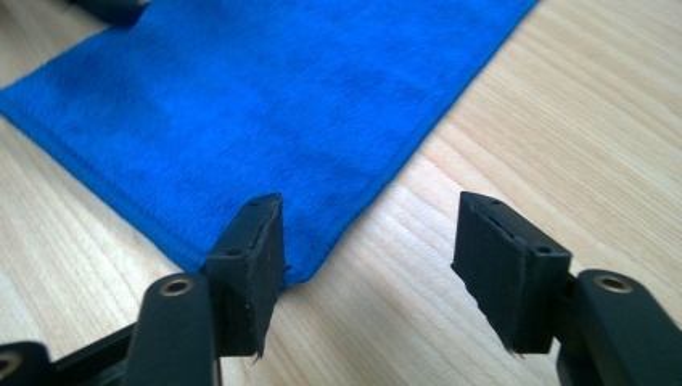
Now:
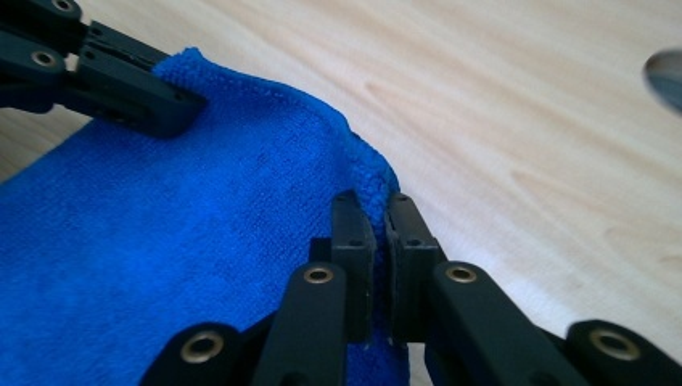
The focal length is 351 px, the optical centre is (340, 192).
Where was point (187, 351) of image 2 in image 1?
on the gripper
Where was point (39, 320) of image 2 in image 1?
out of view
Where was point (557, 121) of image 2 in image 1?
out of view
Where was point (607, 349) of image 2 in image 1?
on the gripper
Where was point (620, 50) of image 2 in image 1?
out of view
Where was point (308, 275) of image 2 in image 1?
on the gripper
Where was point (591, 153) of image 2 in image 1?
out of view
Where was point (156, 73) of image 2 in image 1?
out of view
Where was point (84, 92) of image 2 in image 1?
moved
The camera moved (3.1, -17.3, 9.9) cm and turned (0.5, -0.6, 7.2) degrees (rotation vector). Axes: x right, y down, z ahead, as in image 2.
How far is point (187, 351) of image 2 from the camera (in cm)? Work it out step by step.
Same point in image 1: it moves with the camera, so can't triangulate
Depth: about 5.4 cm
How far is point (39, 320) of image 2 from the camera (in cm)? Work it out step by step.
Same point in image 1: out of view, so can't triangulate
Depth: about 9.6 cm
